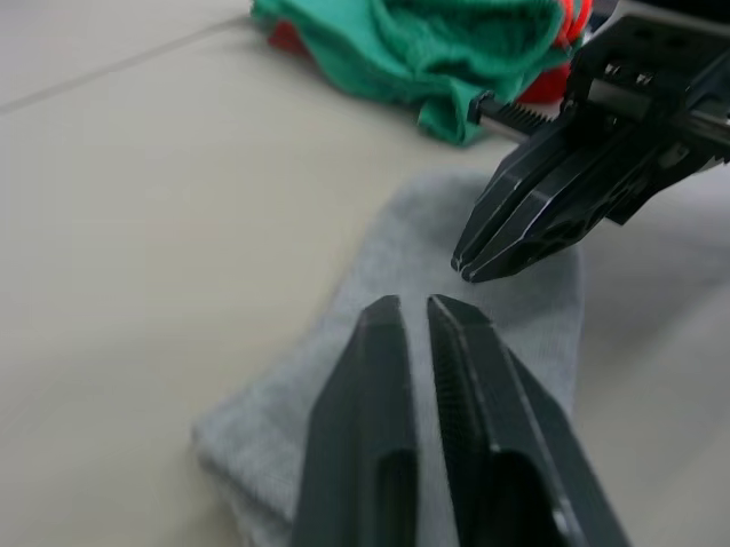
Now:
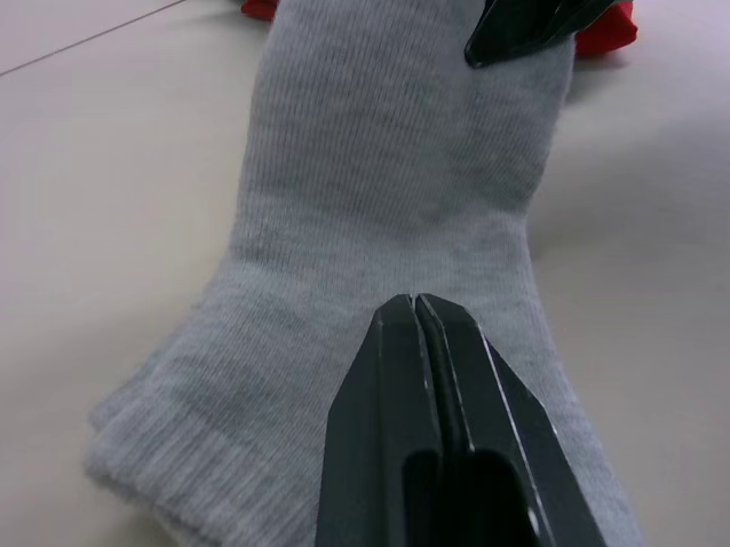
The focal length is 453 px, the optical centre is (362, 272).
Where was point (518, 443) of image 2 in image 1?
on the gripper
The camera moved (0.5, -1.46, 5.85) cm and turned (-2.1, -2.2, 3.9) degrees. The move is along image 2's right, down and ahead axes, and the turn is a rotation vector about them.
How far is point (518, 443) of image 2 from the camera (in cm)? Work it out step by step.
Match in image 1: it moves with the camera, so can't triangulate
Depth ≈ 5.7 cm
